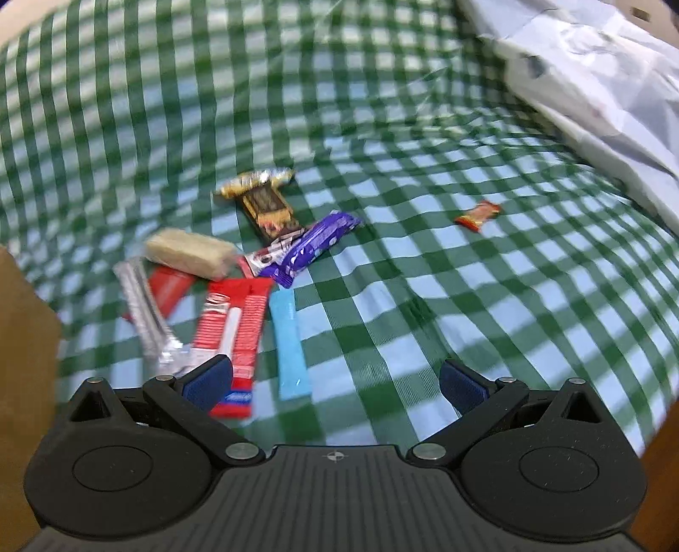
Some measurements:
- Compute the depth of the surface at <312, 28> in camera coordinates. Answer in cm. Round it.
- About 40 cm from the camera.
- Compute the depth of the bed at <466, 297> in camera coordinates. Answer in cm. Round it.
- About 26 cm from the camera.
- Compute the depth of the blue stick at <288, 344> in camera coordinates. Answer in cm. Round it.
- About 24 cm from the camera.
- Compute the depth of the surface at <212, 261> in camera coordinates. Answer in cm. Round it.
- About 28 cm from the camera.
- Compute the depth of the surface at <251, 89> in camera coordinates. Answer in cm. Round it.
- About 42 cm from the camera.
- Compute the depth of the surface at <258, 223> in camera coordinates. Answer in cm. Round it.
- About 33 cm from the camera.
